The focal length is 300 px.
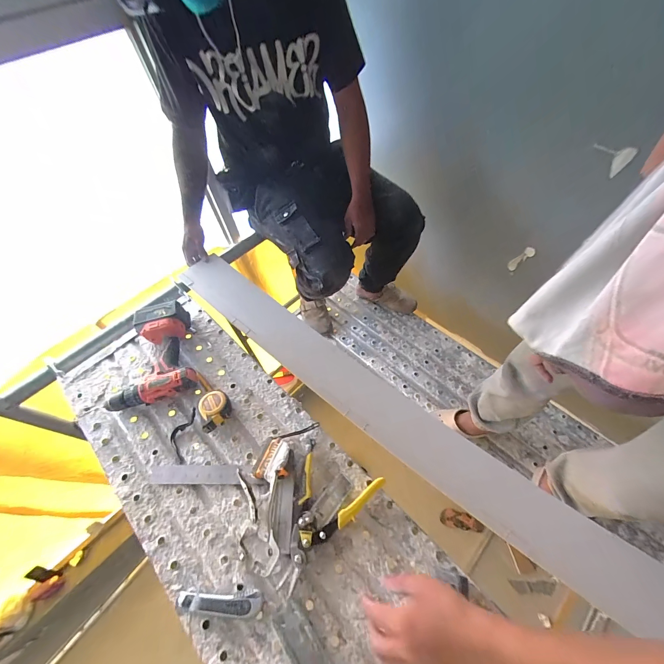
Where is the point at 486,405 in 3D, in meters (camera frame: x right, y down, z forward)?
(0.455, 0.217, 0.877)

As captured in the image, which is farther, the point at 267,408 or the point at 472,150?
the point at 472,150

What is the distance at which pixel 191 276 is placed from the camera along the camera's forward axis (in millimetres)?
887

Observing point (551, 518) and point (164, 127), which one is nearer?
point (551, 518)

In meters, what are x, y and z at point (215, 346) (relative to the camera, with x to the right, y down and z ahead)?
(-0.300, 0.038, 0.770)

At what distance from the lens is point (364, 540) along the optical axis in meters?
0.53

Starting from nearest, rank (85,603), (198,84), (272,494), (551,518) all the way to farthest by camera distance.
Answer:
(272,494) → (551,518) → (198,84) → (85,603)

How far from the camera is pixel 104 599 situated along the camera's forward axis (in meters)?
1.82

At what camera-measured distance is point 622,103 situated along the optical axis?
37.28 inches

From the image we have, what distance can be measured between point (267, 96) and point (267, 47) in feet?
0.41

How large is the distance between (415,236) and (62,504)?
1.99m

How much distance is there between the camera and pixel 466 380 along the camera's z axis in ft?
3.62

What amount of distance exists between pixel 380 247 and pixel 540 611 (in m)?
2.08

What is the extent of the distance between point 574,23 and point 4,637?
11.200ft

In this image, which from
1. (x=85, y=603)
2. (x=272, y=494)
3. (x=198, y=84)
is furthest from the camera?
(x=85, y=603)

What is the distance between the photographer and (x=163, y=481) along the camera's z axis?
60.5 cm

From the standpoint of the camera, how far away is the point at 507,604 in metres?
1.59

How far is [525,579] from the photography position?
5.524ft

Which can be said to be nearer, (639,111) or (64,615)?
(639,111)

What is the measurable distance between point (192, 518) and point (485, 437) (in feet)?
2.92

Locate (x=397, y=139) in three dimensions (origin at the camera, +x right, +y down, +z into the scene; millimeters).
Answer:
(211, -621, 961)

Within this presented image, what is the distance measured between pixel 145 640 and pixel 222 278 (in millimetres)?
2118

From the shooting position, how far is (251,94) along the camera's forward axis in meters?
0.77
